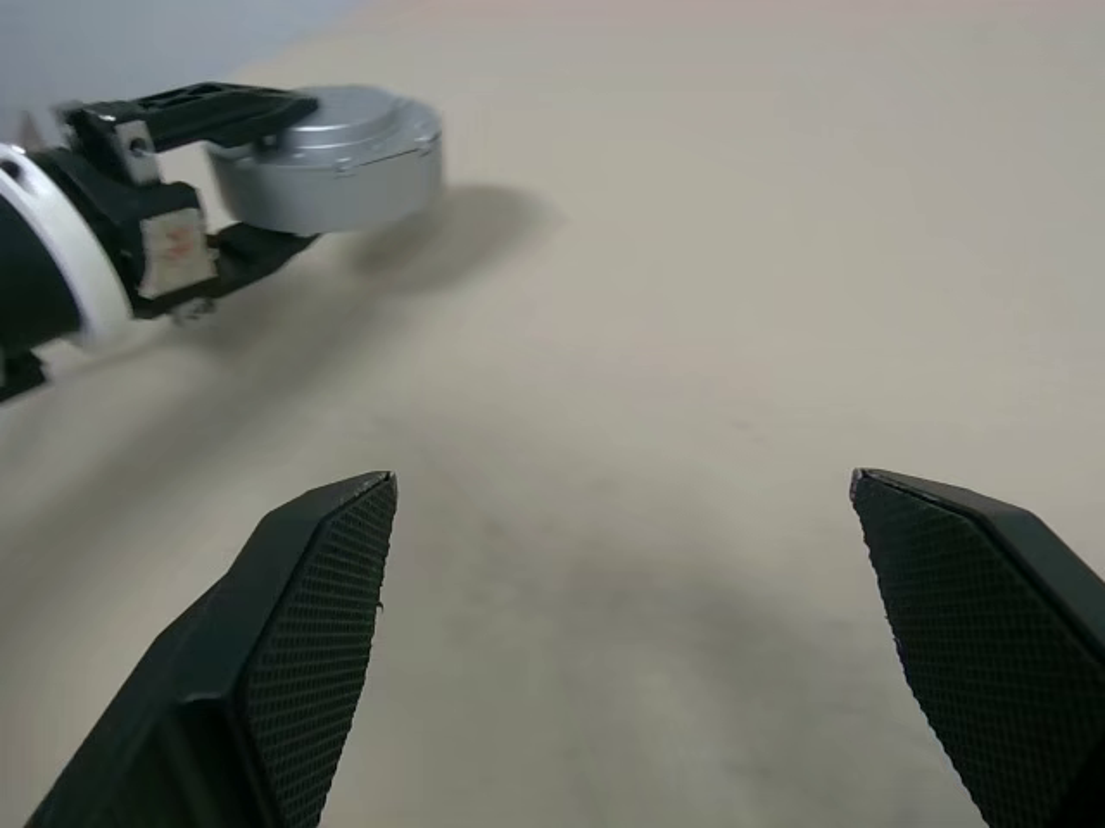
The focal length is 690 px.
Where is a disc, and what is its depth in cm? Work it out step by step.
Position in the image: (337, 152)
Edge pixels: (210, 166), (442, 153)
Apparent size = sqrt((442 - 210)**2 + (166 - 153)**2) = 232 px
Physical size ~ 9.3 cm
Depth = focal length * physical size / apparent size = 690 * 9.3 / 232 = 27.7 cm
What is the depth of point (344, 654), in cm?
8.0
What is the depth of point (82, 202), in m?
0.221
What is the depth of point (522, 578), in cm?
19.9
